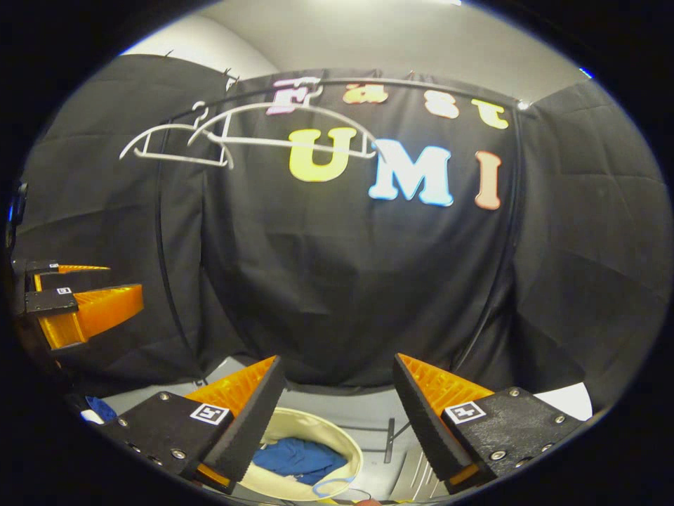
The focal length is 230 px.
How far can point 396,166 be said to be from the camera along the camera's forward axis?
0.853 metres

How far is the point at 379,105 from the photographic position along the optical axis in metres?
0.854

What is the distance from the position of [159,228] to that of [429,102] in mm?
1277

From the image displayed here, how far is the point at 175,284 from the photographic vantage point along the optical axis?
861 millimetres

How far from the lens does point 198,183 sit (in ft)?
3.029

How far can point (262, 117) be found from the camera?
3.006 ft

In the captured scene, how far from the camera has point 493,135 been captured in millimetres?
767

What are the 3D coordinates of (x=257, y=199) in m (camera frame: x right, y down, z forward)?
(-0.354, -0.269, 0.933)

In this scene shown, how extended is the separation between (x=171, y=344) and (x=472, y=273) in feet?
4.902

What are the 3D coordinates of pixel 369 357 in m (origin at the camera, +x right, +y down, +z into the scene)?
(0.161, 0.586, 0.998)

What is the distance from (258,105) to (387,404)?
1.866 metres

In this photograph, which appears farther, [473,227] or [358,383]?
[358,383]

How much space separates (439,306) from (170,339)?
1.309m

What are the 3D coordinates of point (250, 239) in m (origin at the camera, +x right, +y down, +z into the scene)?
(-0.378, -0.066, 0.937)

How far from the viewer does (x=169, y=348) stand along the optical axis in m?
0.784

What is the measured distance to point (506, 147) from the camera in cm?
76.2

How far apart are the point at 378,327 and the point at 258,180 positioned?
936mm

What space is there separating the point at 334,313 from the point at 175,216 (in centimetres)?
91.2

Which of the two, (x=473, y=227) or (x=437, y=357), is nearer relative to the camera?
(x=473, y=227)

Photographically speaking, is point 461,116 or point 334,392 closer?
point 461,116

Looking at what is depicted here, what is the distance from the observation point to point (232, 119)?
897mm
